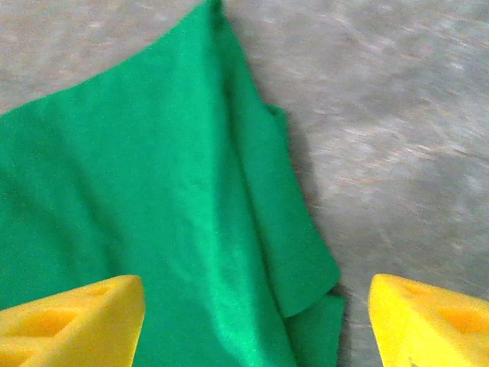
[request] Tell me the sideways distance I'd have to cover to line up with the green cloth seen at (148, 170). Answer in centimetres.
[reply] Roughly 6.4 centimetres left for the green cloth seen at (148, 170).
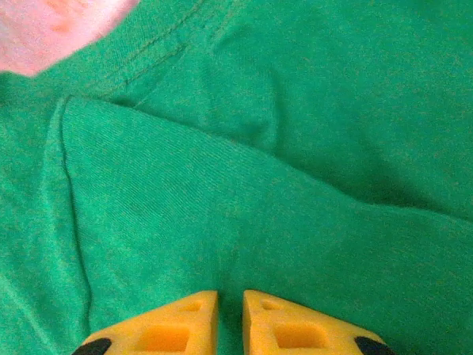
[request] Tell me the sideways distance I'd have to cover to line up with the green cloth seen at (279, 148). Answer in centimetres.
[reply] Roughly 1.4 centimetres right for the green cloth seen at (279, 148).
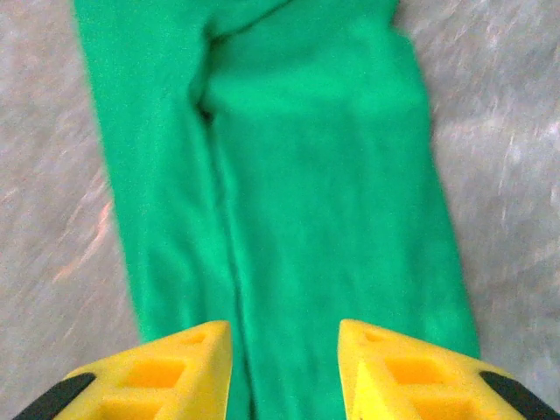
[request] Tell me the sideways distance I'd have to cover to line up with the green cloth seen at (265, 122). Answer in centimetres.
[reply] Roughly 1.0 centimetres left for the green cloth seen at (265, 122).
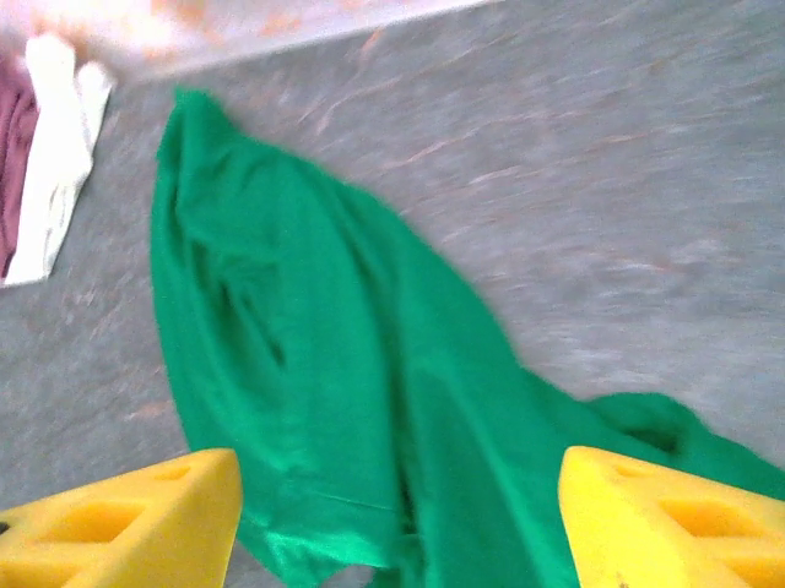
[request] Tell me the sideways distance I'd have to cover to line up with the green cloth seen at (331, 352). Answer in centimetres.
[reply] Roughly 4.0 centimetres left for the green cloth seen at (331, 352).
